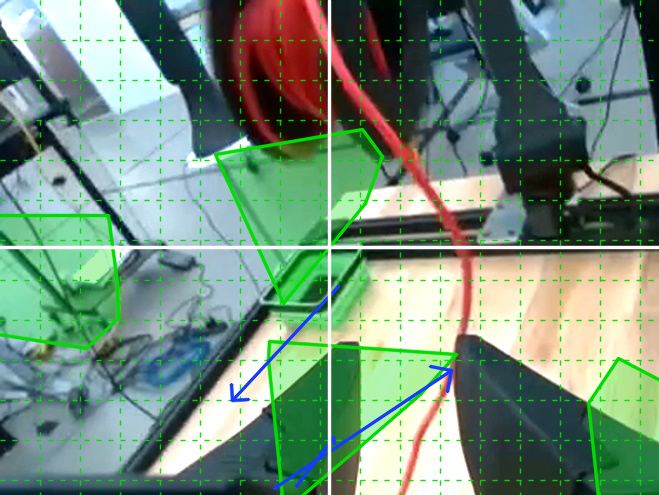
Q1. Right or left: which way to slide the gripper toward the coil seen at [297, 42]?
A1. left

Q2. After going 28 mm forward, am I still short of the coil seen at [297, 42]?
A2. Yes

